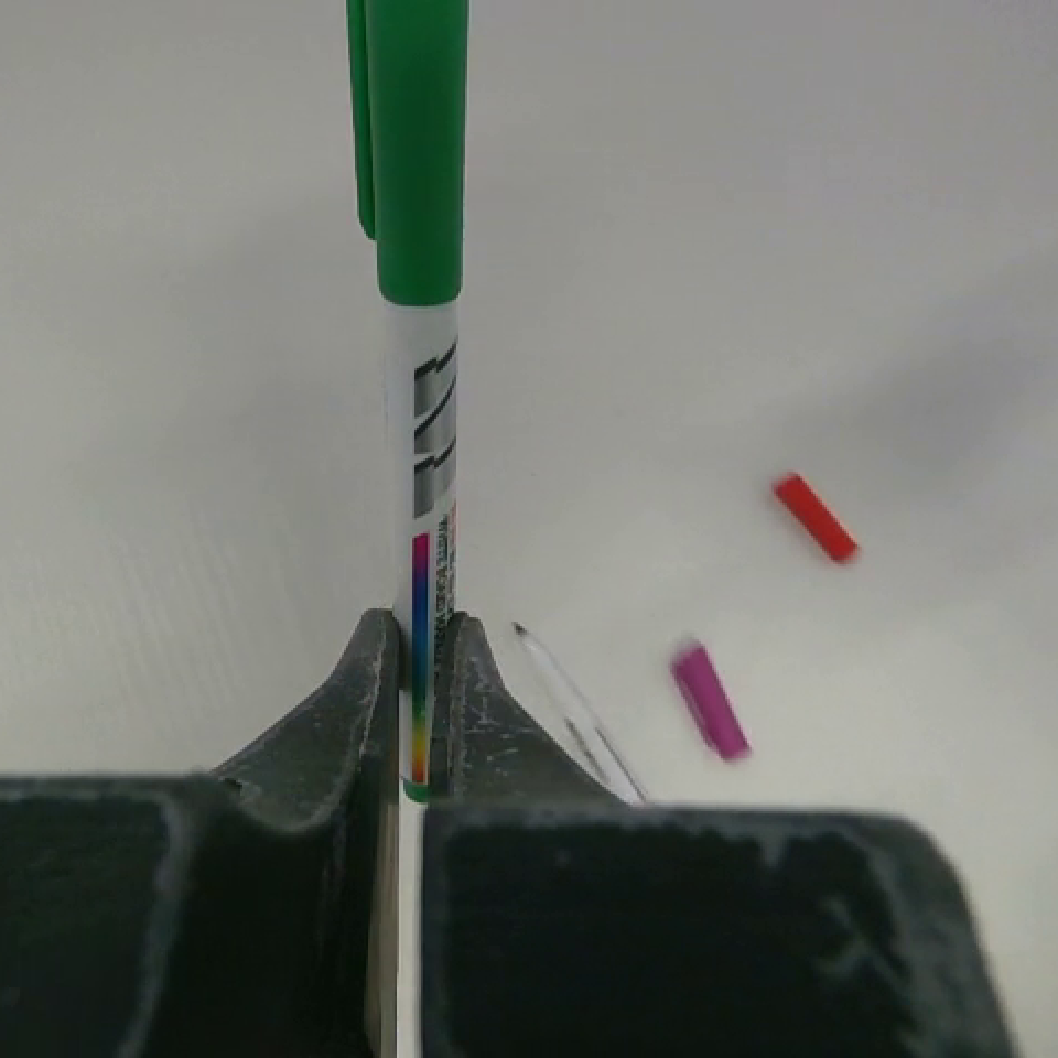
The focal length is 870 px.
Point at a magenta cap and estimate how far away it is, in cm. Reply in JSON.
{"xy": [693, 666], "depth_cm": 31.1}
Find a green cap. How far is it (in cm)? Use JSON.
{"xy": [408, 42], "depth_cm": 9.3}
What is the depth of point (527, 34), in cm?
39.4
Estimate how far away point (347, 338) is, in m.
0.321
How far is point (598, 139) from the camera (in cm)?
38.6
